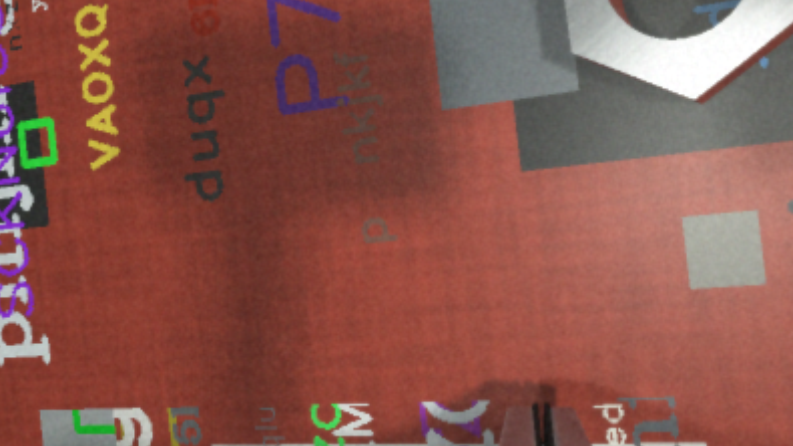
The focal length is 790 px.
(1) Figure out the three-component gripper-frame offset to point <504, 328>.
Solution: Should be 0.2 inches left, 0.4 inches up and 0.8 inches forward.
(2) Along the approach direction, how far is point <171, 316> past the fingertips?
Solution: Point <171, 316> is 1.8 inches ahead.
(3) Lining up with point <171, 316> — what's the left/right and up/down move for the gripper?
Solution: Move 3.4 inches left and 0.0 inches up.
